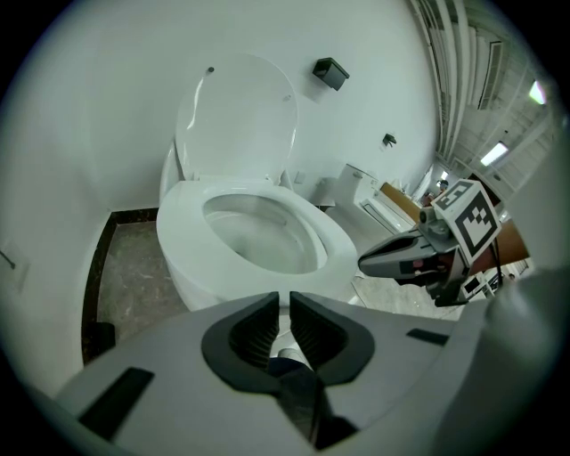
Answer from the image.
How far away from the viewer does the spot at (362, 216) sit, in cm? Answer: 88.7 centimeters
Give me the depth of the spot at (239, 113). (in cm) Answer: 31.3 centimeters
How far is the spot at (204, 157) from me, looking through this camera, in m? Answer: 0.324 meters
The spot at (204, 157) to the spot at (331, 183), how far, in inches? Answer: 45.6 inches
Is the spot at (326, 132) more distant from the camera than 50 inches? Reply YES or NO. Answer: NO
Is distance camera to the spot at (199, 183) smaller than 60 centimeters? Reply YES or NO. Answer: YES
